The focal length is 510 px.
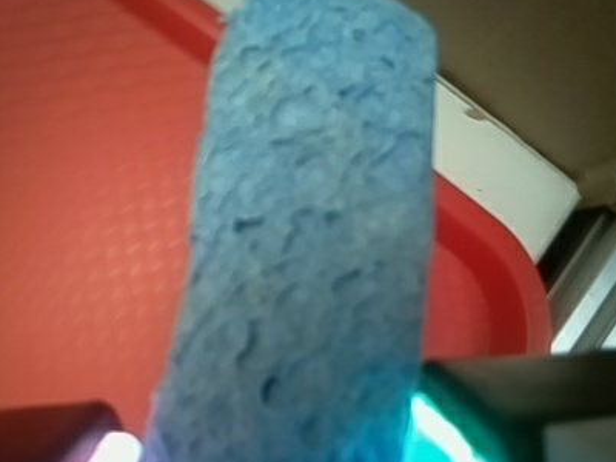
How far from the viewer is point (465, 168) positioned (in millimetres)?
224

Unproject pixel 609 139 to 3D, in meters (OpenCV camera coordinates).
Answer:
(0.117, -0.036, 0.201)

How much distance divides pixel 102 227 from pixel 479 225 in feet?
0.475

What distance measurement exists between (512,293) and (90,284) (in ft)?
0.536

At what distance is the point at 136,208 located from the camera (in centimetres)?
19.6

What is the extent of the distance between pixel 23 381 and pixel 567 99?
23.4cm

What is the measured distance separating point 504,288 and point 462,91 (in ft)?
0.286

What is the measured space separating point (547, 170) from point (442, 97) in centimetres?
5.7

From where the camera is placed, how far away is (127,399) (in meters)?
0.188

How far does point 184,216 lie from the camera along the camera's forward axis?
19.8 centimetres

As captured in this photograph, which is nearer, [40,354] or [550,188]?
[40,354]

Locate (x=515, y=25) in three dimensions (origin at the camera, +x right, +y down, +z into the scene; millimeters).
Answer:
(73, -73, 184)

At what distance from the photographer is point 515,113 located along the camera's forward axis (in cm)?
21.9

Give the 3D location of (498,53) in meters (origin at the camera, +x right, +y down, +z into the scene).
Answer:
(0.073, -0.068, 0.199)

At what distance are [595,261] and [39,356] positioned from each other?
236 millimetres

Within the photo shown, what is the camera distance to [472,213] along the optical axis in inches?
7.71

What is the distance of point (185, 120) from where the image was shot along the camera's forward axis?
0.661 feet

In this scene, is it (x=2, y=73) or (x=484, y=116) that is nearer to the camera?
(x=2, y=73)

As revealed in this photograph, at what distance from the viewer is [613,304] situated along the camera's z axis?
22.5cm

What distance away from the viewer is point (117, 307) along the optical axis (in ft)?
0.626

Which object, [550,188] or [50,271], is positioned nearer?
[50,271]
